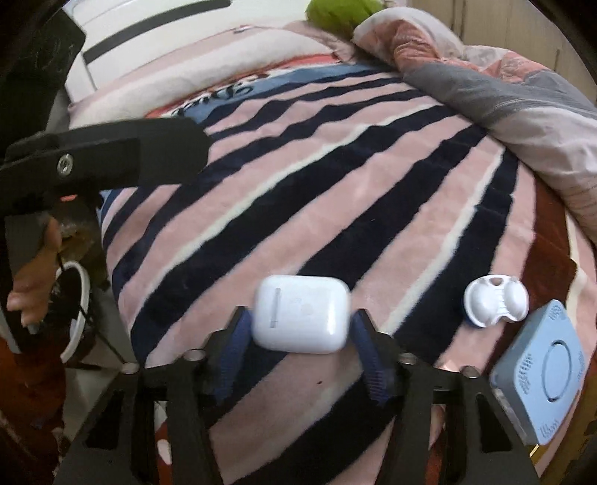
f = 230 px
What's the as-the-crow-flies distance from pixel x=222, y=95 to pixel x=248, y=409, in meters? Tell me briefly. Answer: Straight line: 0.418m.
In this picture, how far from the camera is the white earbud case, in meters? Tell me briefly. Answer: 0.111m, roughly.
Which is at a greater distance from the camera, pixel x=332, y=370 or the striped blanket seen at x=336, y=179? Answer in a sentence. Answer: That's the striped blanket seen at x=336, y=179.
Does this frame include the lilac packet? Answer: no
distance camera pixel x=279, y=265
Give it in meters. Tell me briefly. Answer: Estimated at 0.143m.
